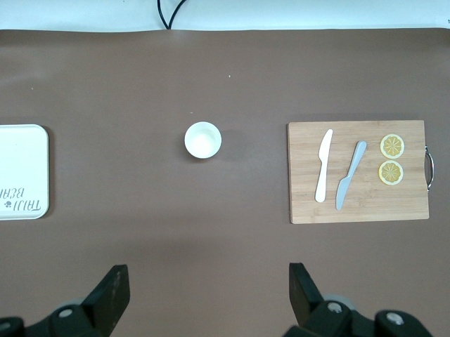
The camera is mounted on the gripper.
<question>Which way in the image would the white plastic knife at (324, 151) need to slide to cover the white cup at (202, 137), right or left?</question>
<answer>Left</answer>
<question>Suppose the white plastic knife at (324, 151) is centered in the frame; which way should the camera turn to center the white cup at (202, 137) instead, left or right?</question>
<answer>Left</answer>
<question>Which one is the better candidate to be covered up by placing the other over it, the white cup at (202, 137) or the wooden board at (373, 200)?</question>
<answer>The white cup</answer>
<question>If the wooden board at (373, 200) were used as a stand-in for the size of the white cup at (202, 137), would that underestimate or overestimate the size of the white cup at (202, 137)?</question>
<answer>Overestimate</answer>
